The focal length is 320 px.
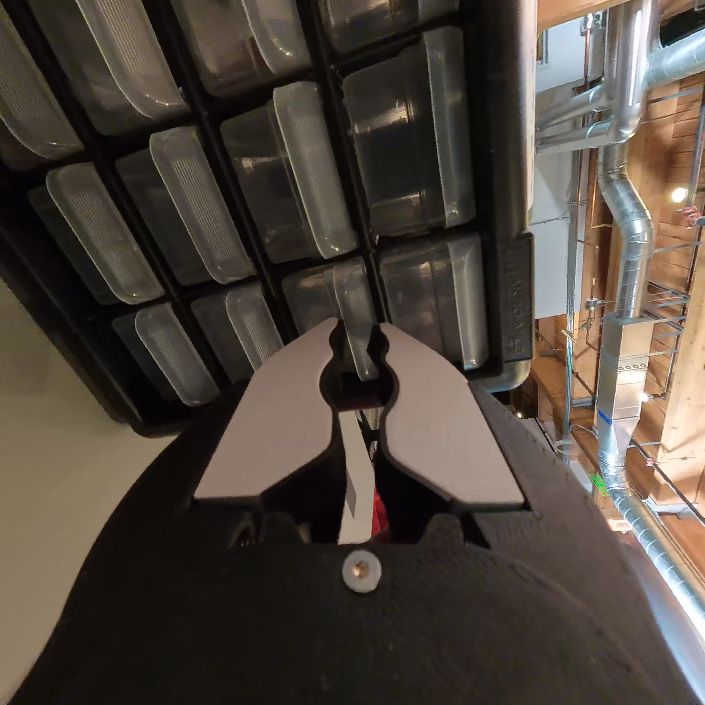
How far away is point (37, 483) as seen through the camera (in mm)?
144

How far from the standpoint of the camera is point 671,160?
10.002 feet

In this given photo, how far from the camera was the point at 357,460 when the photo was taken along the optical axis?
25.65 inches

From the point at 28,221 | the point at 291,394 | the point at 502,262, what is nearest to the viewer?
the point at 291,394

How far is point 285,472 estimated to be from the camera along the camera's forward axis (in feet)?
0.222

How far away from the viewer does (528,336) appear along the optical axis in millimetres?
126

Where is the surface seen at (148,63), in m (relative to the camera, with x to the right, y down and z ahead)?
(-0.066, -0.093, 0.105)

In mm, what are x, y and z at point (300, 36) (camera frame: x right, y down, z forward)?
(-16, -98, 100)

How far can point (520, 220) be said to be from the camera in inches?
4.25

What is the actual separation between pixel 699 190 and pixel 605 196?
744 millimetres

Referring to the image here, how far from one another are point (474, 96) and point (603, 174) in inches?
154.45

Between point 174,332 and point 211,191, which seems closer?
point 211,191

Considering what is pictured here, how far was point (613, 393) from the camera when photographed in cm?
326.7

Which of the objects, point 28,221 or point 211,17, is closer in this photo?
point 211,17

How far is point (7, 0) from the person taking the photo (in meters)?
0.105

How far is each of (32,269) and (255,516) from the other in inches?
6.12

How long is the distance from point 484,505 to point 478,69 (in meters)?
0.116

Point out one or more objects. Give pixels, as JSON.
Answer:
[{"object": "clear drawer", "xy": [329, 294]}]
